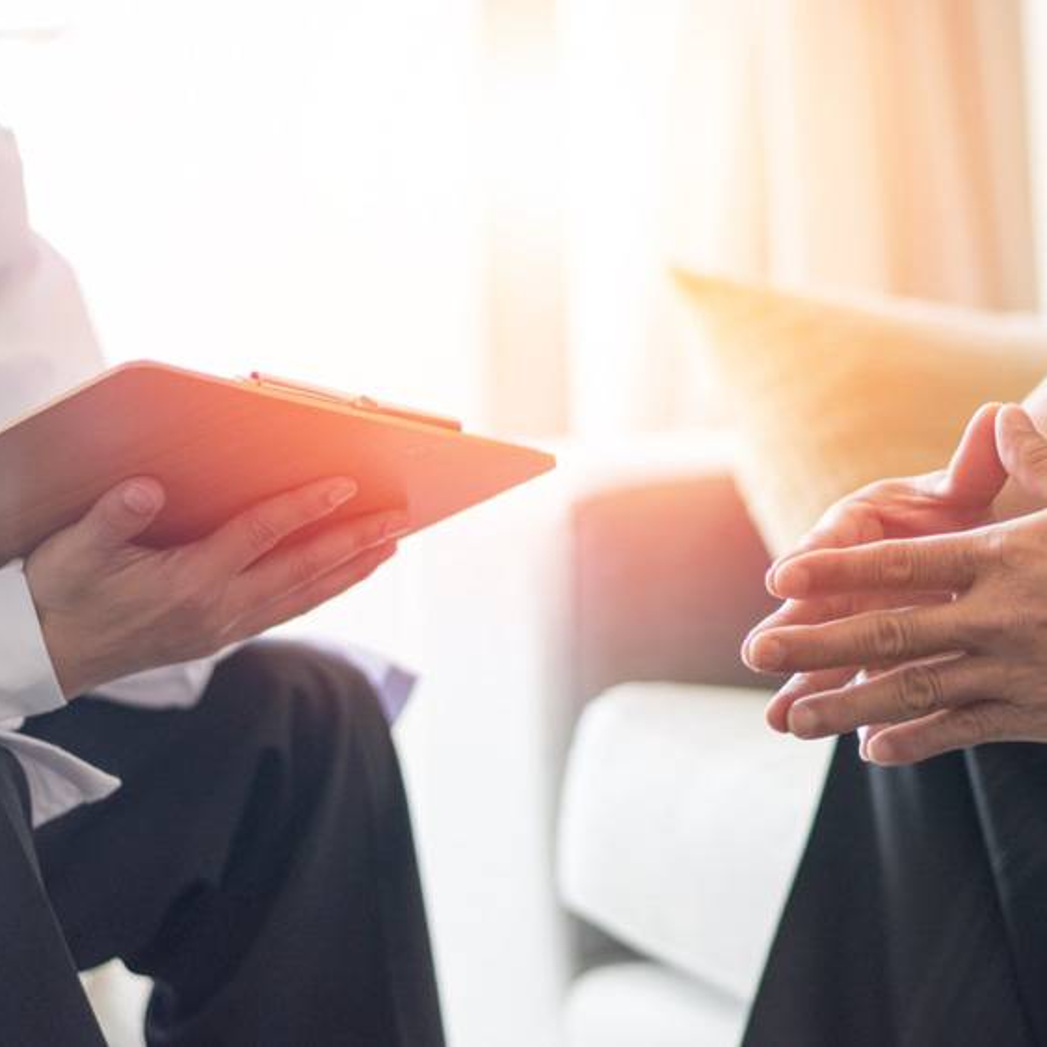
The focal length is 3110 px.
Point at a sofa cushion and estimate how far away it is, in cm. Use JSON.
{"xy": [687, 826], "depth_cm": 180.9}
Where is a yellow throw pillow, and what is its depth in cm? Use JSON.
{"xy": [951, 365], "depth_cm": 195.2}
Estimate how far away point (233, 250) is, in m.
2.356
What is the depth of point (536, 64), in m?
2.695
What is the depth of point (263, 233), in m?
2.379
